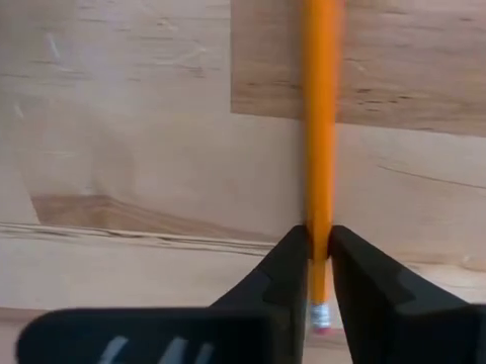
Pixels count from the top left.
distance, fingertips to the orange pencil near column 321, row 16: 6.6 centimeters
